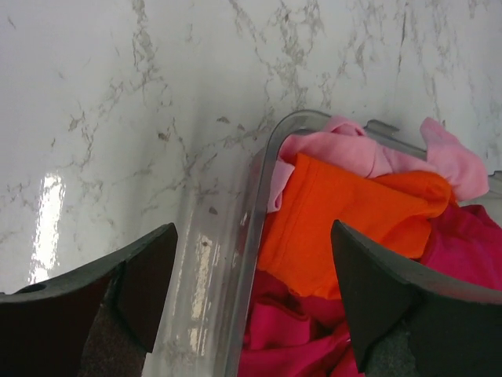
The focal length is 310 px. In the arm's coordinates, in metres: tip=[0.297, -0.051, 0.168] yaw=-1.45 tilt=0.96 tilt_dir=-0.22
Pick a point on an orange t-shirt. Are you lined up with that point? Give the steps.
Orange t-shirt: pixel (389, 207)
Where the gripper would land if lowered straight down: (181, 209)
Error right in the image ~ 0.143 m
Error up in the image ~ 0.004 m
Image right, in the arm's axes = (cos(yaw), sin(yaw)) = (cos(-1.45), sin(-1.45)) = (0.121, -0.993)
Image up, in the arm's axes = (-sin(yaw), cos(yaw)) = (0.993, 0.121)
Move = error right * image right + error up * image up = 0.143 * (0.121, -0.993) + 0.004 * (0.993, 0.121) = (0.021, -0.142) m
Goal = tip + move = (0.297, -0.051) + (0.021, -0.142) = (0.318, -0.193) m
Length of the move = sqrt(0.021**2 + (-0.142)**2) = 0.144 m
Lined up (within 0.02 m)? 0.144 >= 0.02, so no
